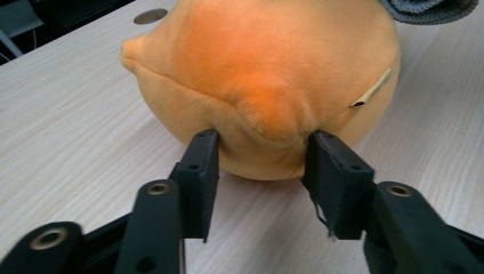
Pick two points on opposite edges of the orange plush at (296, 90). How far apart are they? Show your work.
Actual span ≈ 12.8 cm
Edge pixels: (140, 90), (393, 90)
Apparent span = 393 - 140 = 253 px
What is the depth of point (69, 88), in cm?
25.5
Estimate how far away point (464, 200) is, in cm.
13.0
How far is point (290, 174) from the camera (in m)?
0.111
